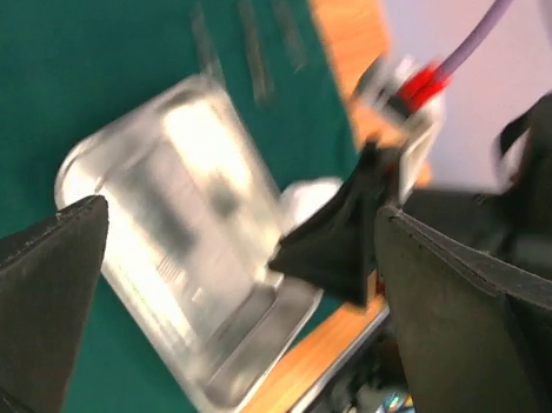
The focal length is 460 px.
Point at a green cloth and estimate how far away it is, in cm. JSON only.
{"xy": [31, 31], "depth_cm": 33.6}
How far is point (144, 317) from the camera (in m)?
0.363
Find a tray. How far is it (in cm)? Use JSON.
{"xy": [178, 168], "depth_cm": 40.2}
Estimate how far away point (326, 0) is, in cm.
58.1
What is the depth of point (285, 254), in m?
0.336
